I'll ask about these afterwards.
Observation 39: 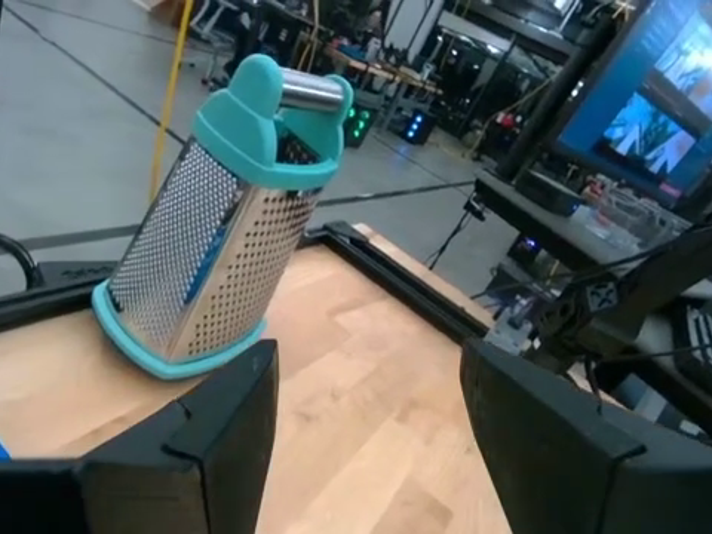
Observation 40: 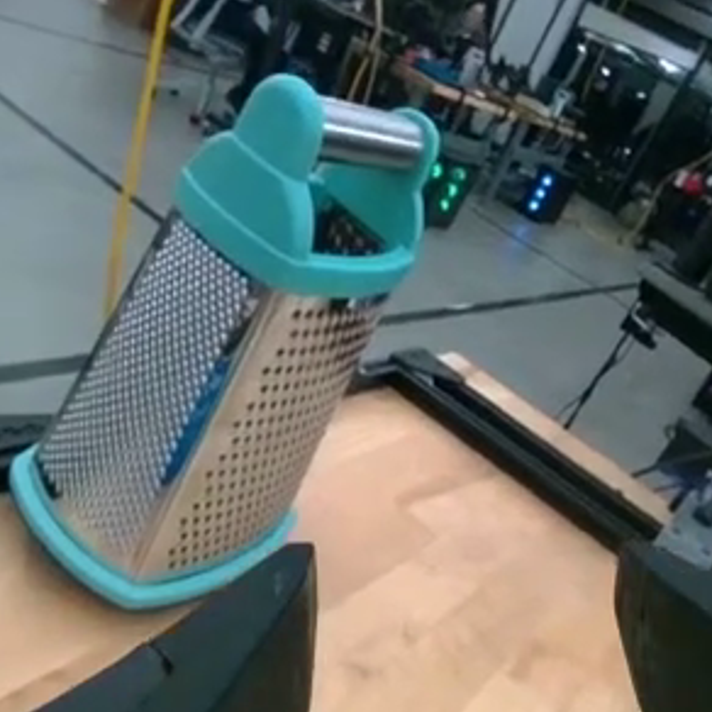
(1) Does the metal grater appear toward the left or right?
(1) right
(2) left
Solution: 2
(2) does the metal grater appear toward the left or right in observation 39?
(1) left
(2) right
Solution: 1
